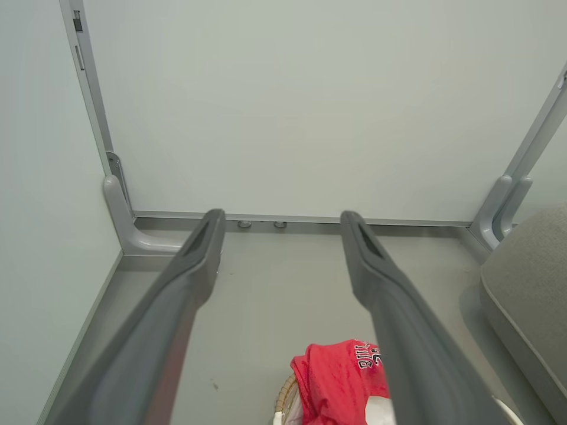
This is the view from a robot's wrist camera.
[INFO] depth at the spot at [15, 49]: 27.6cm
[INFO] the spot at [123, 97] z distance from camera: 53.2cm
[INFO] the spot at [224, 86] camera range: 54.3cm
